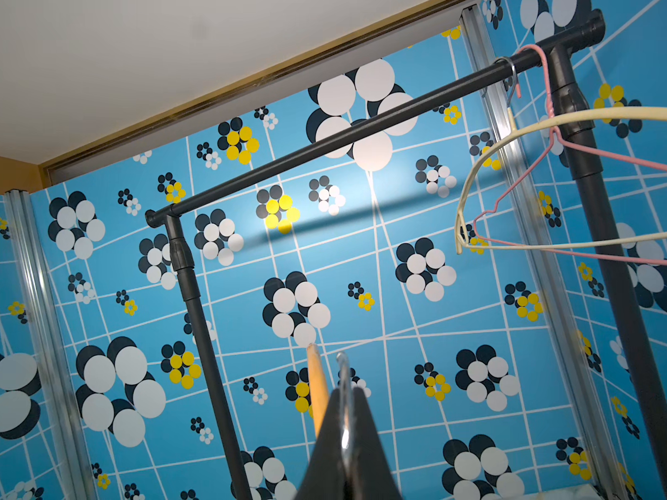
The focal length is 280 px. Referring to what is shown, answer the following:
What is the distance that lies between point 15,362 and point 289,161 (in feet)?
2.771

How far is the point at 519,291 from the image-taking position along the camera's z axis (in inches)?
23.40

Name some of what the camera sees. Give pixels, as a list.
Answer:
- orange hanger (317, 380)

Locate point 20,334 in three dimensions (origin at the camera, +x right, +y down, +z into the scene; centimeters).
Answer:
(-77.4, 19.5, 71.0)

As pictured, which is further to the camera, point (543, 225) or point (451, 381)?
point (451, 381)

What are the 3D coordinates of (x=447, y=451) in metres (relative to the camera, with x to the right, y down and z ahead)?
(0.254, 0.416, 0.622)

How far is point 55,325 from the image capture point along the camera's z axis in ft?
2.505

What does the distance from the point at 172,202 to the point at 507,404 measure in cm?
90.3

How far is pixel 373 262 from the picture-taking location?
64.3cm

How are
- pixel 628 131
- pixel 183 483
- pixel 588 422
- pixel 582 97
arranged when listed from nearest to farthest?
pixel 582 97
pixel 628 131
pixel 588 422
pixel 183 483

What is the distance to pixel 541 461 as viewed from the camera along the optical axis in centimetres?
59.1

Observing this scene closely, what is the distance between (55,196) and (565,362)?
129.4 cm

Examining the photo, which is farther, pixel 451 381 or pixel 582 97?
pixel 451 381

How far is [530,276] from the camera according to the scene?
1.936ft

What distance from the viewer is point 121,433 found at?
2.443ft

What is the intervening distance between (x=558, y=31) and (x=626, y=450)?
0.687 m

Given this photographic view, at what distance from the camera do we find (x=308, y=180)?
66.5 cm

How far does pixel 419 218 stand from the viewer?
626 millimetres
